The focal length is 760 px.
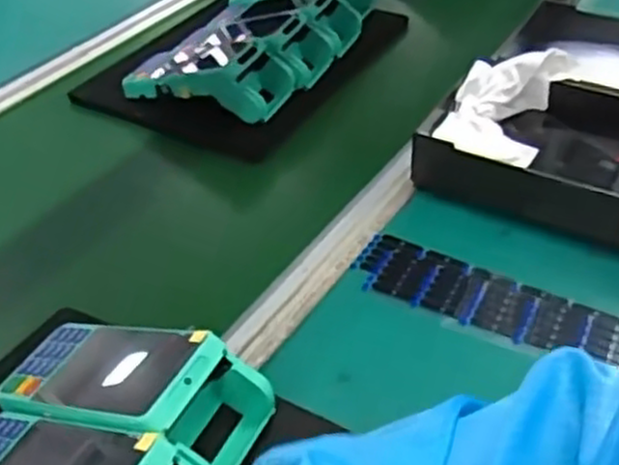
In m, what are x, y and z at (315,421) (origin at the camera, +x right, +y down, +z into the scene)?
(0.004, 0.122, 0.487)

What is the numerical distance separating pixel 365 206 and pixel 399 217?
0.137 ft

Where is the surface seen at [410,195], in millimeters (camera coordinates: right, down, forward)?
(89, -32, 667)

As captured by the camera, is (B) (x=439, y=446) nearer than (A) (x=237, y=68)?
Yes

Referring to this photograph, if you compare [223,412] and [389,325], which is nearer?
[223,412]

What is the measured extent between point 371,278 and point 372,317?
0.040 m

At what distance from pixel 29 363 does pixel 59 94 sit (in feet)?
1.413

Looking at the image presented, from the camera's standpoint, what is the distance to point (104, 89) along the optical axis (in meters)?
0.835

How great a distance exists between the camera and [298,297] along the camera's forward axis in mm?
584

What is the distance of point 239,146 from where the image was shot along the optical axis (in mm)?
754

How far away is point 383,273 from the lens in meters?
0.594

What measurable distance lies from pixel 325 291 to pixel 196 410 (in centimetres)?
15.1

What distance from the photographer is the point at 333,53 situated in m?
0.851

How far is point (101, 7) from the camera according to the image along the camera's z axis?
1.455 metres

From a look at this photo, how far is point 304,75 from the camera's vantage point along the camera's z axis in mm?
799

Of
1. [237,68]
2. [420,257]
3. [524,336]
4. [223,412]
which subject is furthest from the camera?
[237,68]

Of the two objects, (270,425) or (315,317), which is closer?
(270,425)

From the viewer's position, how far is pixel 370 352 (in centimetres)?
53.4

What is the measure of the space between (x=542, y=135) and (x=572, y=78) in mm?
61

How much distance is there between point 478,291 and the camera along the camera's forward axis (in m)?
0.576

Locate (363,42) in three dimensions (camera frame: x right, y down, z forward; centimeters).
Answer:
(6.4, -22.5, 90.6)

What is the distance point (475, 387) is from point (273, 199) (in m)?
0.324

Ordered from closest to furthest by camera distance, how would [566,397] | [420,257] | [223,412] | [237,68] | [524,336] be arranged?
[566,397] < [223,412] < [524,336] < [420,257] < [237,68]
